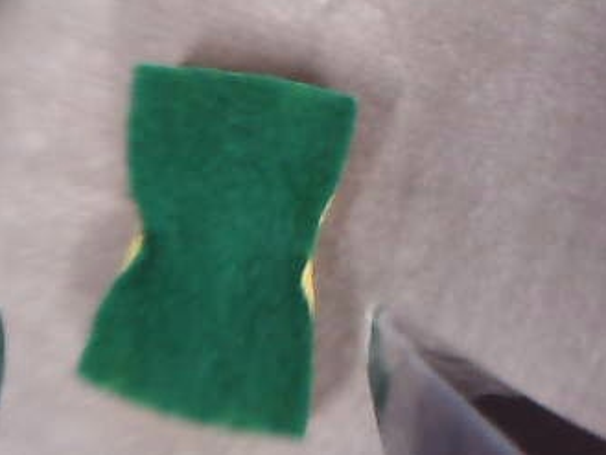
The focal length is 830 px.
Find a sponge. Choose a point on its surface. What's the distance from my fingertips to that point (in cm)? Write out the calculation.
Where the fingertips would meet: at (187, 329), depth ≈ 13.4 cm
Sponge: at (223, 245), depth ≈ 23.6 cm
Ahead = object depth − fingertip depth = 23.6 − 13.4 = 10.2 cm
Right of the fingertips ≈ 1.0 cm
Down from the fingertips ≈ -0.4 cm
Total distance = √(ahead² + right² + down²) = √(10.2² + 1.0² + (-0.4)²) = 10.3 cm
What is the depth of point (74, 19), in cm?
29.1
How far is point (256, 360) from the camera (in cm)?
22.9
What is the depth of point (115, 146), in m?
0.281
